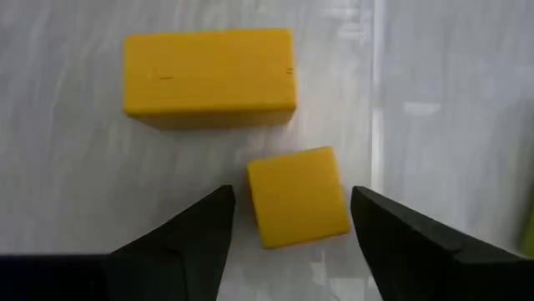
Operator: If the robot moves its gripper to the right, does the gripper move toward the yellow bar?
a) No
b) Yes
Robot: a
Operator: Going by the image alone, is the yellow bar on the right or the left of the small yellow cube located at (297,196)?
a) left
b) right
Robot: a
